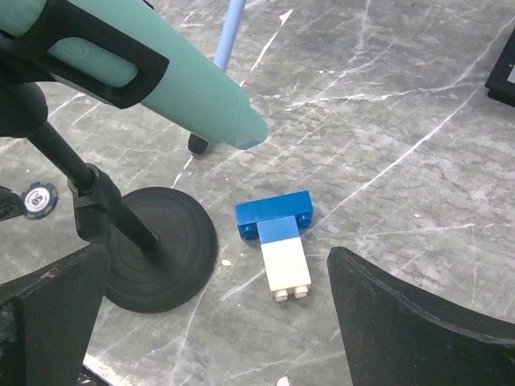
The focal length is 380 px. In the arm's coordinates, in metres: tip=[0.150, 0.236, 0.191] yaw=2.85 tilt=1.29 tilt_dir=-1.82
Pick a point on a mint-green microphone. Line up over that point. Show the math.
Mint-green microphone: at (198, 98)
Spot straight below the gripper: (256, 317)
Offset right in the picture: about -0.006 m
Offset up in the picture: about 0.066 m
Picture right, in the arm's axes = (cos(yaw), sin(yaw)) = (cos(2.85), sin(2.85)) = (-0.958, 0.287)
Picture up, in the arm's axes = (-sin(yaw), cos(yaw)) = (-0.287, -0.958)
Move = offset right * picture right + offset up * picture up = -0.006 * (-0.958, 0.287) + 0.066 * (-0.287, -0.958) = (-0.013, -0.065) m
Target = tip + move = (0.150, 0.236) + (-0.013, -0.065) = (0.137, 0.171) m
Distance to move = sqrt((-0.013)^2 + (-0.065)^2) = 0.066 m
Already lined up (within 0.02 m)? 0.066 >= 0.02, so no
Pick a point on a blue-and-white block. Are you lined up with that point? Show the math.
Blue-and-white block: at (273, 218)
Spot straight below the gripper: (256, 317)
Offset right in the picture: about 0.019 m
Offset up in the picture: about 0.073 m
Picture right, in the arm's axes = (cos(yaw), sin(yaw)) = (cos(2.85), sin(2.85)) = (-0.958, 0.287)
Picture up, in the arm's axes = (-sin(yaw), cos(yaw)) = (-0.287, -0.958)
Move = offset right * picture right + offset up * picture up = 0.019 * (-0.958, 0.287) + 0.073 * (-0.287, -0.958) = (-0.039, -0.064) m
Target = tip + move = (0.150, 0.236) + (-0.039, -0.064) = (0.111, 0.172) m
Distance to move = sqrt((-0.039)^2 + (-0.064)^2) = 0.075 m
Lined up (within 0.02 m)? 0.075 >= 0.02, so no
